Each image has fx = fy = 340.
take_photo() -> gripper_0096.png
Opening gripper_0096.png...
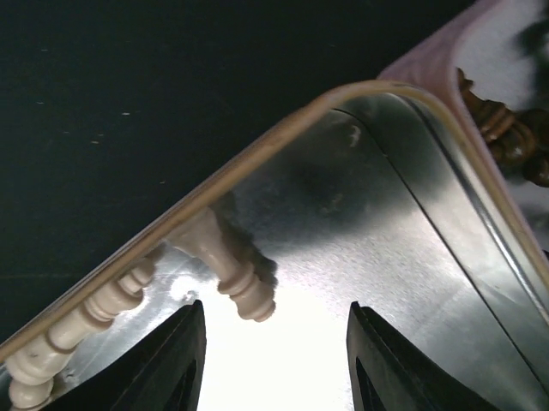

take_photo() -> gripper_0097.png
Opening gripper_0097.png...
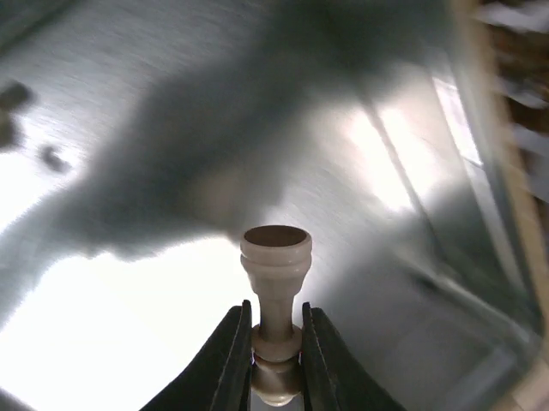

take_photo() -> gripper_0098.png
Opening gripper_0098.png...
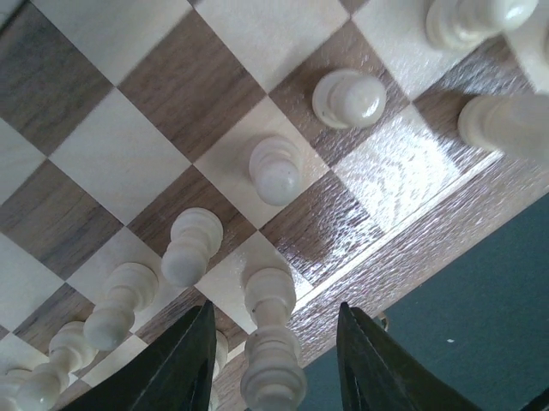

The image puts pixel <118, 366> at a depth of 0.13 m.
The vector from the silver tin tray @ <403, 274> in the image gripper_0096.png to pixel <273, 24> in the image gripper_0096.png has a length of 0.11 m.
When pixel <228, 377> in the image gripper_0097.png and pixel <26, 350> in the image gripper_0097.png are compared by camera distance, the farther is pixel <26, 350> in the image gripper_0097.png.
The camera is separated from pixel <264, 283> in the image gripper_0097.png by 0.08 m.
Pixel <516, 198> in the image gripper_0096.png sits 0.13 m from the camera.
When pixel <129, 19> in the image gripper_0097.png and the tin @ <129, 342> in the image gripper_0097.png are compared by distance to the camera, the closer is pixel <129, 19> in the image gripper_0097.png.
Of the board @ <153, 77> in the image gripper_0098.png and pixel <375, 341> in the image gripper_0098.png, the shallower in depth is pixel <375, 341> in the image gripper_0098.png.
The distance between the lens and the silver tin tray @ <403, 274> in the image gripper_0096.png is 0.14 m.
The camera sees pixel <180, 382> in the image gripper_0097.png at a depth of 0.05 m.
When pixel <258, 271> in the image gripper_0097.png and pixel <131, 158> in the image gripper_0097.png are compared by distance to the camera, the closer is pixel <258, 271> in the image gripper_0097.png.
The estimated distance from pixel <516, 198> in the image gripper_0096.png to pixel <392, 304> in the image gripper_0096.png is 0.06 m.
